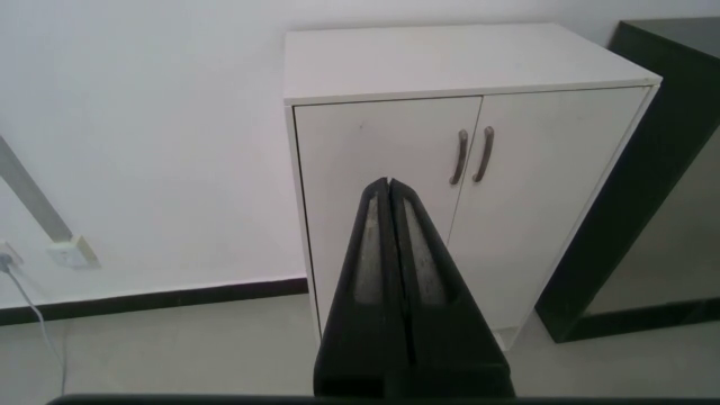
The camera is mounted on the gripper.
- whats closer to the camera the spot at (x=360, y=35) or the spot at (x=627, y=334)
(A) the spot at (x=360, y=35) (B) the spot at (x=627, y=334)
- A
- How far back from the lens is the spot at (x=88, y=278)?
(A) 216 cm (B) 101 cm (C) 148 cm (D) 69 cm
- B
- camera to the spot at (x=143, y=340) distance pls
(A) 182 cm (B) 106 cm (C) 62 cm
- B
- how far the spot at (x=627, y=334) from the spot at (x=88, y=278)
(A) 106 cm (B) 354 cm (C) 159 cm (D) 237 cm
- C
